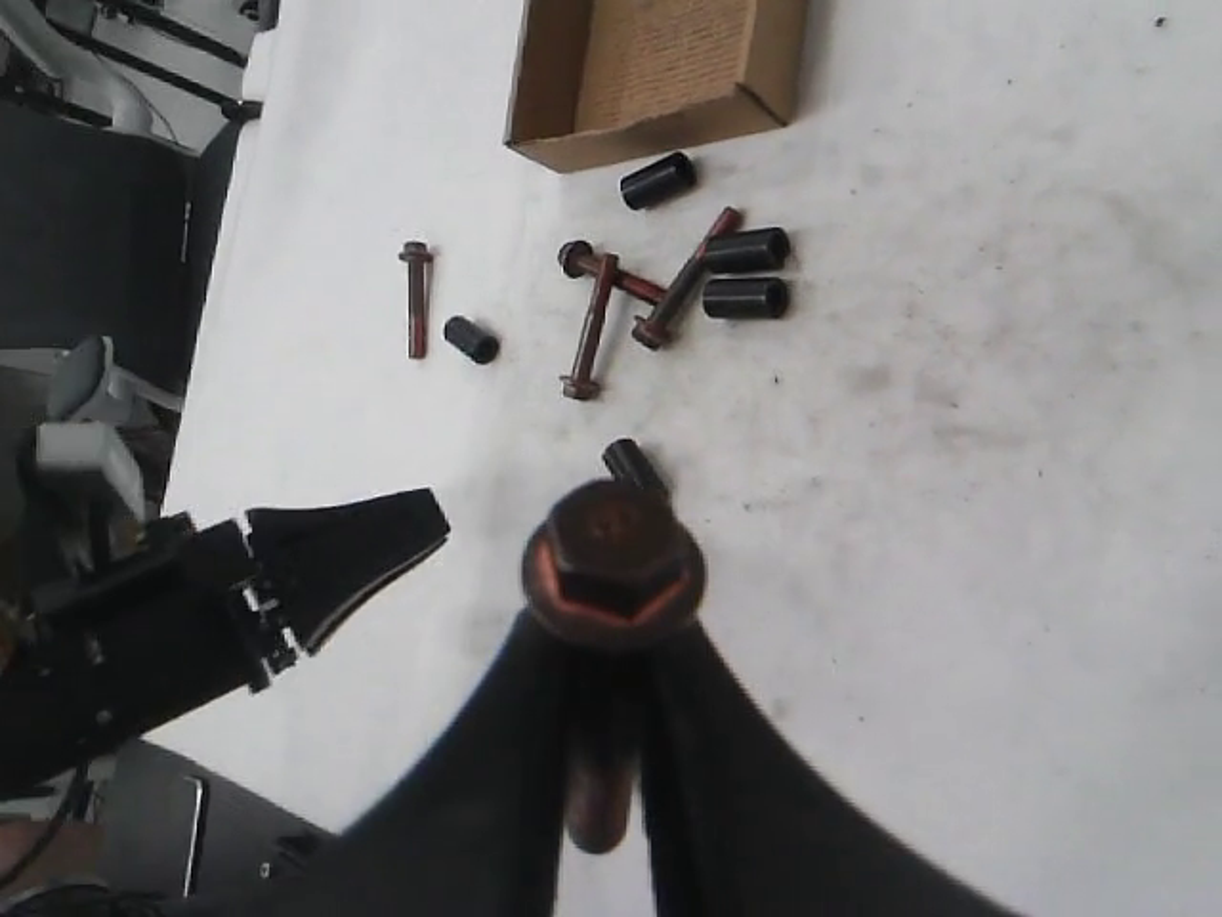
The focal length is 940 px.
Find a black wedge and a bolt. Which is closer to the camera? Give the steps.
Black wedge: at (354, 551), depth: about 36.6 cm
Bolt: at (611, 562), depth: about 9.9 cm
Compare the depths: 9.9 < 36.6
Closer: bolt
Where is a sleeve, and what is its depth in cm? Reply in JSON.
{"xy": [472, 339], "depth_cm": 51.6}
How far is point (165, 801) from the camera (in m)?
0.693
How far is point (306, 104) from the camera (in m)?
0.727
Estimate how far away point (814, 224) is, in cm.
39.9
